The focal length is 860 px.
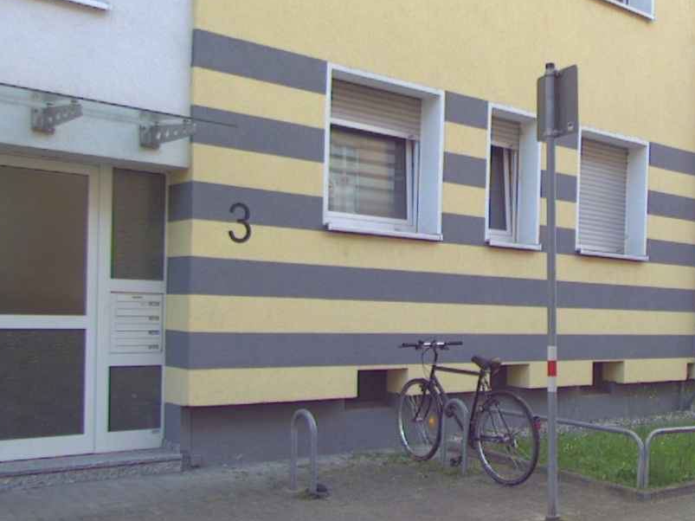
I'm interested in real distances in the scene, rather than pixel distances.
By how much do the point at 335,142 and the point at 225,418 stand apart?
2640 mm

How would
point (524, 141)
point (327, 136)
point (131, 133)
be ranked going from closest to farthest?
point (131, 133), point (327, 136), point (524, 141)

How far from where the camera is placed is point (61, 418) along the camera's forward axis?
6595mm

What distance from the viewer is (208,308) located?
6817mm

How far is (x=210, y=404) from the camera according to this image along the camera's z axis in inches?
273

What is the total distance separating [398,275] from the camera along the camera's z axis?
7.82 meters

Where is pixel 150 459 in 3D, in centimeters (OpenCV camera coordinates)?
(-146, 144, 661)

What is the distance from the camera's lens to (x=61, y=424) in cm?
660

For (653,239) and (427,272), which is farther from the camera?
(653,239)

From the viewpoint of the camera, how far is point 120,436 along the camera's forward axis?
22.5ft

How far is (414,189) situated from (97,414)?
3.50m

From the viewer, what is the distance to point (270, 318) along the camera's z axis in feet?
23.3

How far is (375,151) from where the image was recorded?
27.3 feet

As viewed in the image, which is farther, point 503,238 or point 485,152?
point 485,152

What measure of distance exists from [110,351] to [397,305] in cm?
249

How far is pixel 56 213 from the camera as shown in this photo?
27.6 ft

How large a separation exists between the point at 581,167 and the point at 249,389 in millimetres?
4696

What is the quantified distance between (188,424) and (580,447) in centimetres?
332

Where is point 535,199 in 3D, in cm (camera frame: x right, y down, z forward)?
(197, -62, 889)

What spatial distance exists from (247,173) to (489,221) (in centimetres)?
297

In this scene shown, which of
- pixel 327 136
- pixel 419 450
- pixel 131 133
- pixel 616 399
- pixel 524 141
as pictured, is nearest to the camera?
pixel 131 133

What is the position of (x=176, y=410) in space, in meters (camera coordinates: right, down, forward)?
(-1.32, 1.14, 6.89)

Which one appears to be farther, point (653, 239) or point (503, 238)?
point (653, 239)
